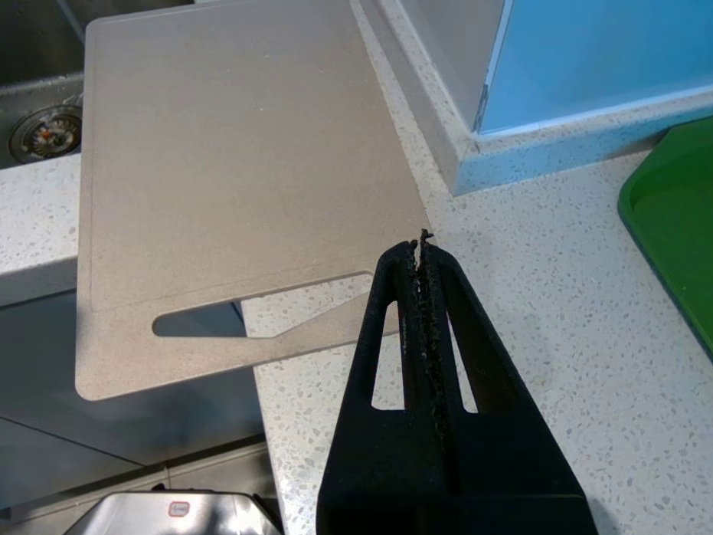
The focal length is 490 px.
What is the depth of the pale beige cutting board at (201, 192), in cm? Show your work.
Physical span ≈ 25.2 cm
Edge pixels: (79, 212), (406, 161)
Span in the image = √((406 − 79)² + (212 − 161)²) = 331 px
Distance = focal length × physical span ÷ span in the image = 490 × 25.2 ÷ 331 = 37.3 cm
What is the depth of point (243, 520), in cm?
83.7
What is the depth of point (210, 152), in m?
0.39
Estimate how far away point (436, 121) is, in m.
0.36
